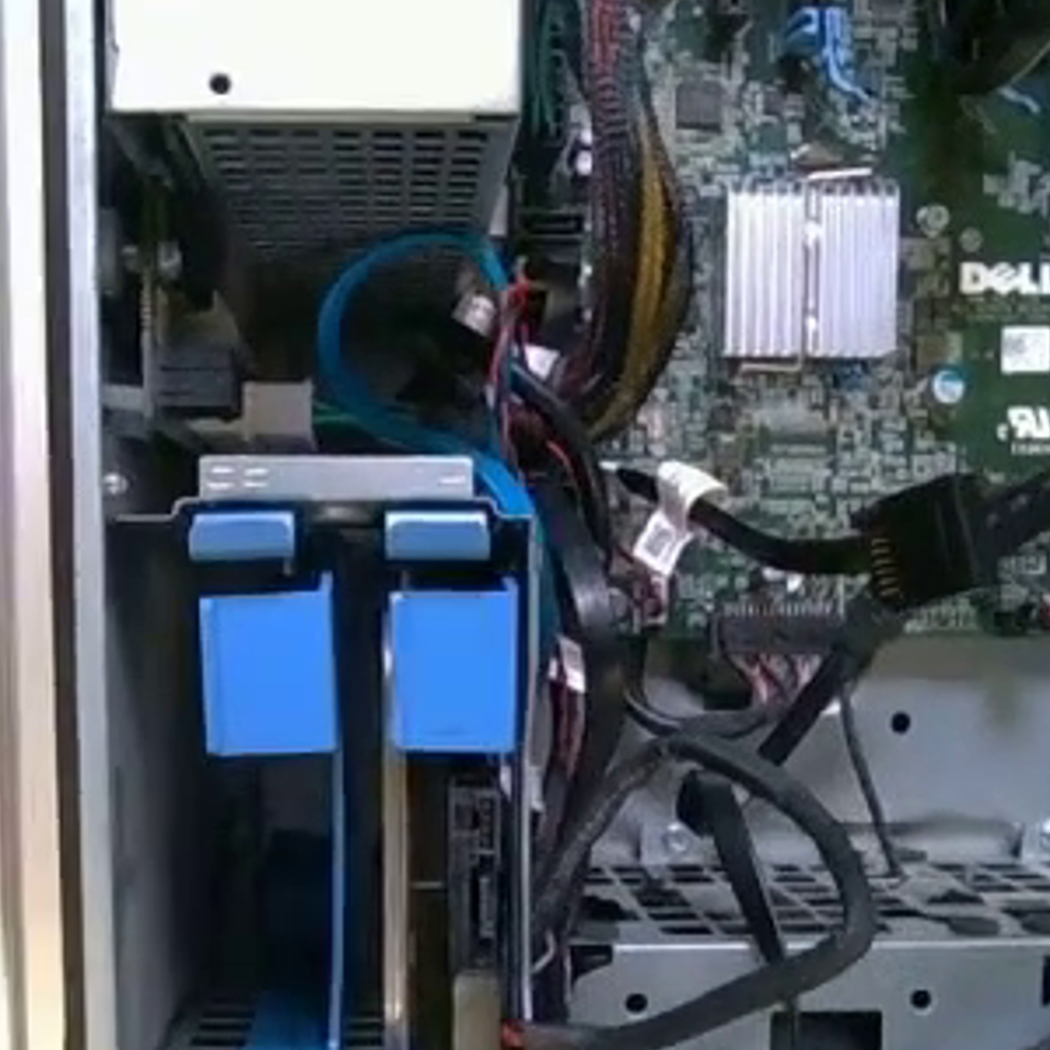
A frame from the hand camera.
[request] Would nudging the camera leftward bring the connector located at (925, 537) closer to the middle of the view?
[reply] No
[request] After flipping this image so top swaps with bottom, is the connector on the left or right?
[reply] Right
